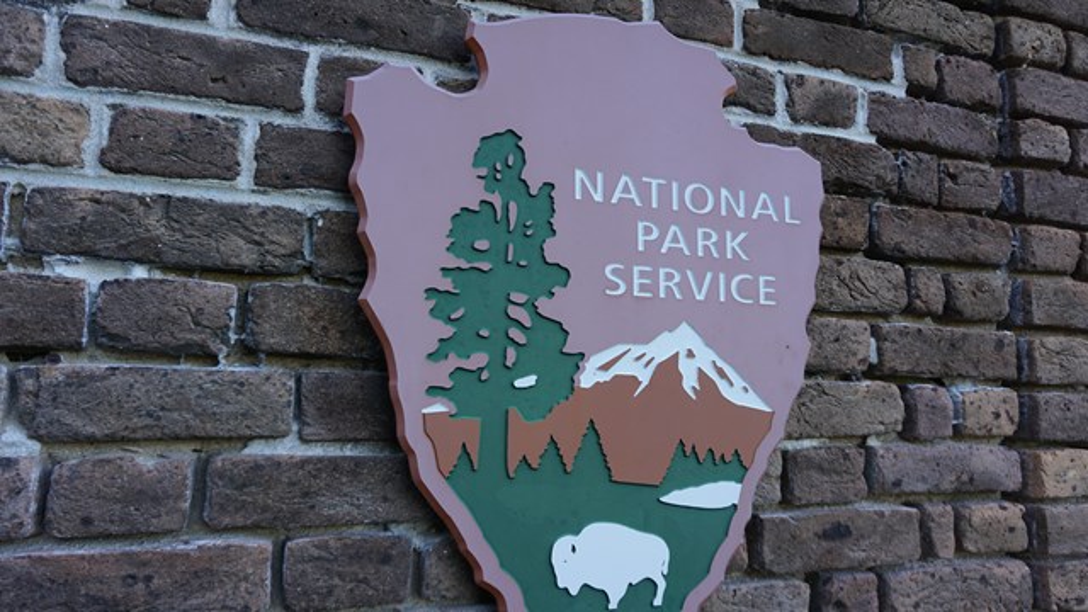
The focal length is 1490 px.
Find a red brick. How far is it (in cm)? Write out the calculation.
Pixel: (152, 403)
Edge pixels: (12, 403), (291, 403)
Apparent size = 291 - 12 = 279 px
True size ~ 18.9 cm
Distance = focal length * true size / apparent size = 1490 * 18.9 / 279 = 100.9 cm
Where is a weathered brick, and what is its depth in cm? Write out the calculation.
Pixel: (165, 230)
Edge pixels: (26, 216), (301, 243)
Apparent size = sqrt((301 - 26)**2 + (243 - 216)**2) = 276 px
True size ~ 19.1 cm
Distance = focal length * true size / apparent size = 1490 * 19.1 / 276 = 103.1 cm
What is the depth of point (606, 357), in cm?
111.7
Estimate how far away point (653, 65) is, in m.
1.18
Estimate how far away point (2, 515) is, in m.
0.97
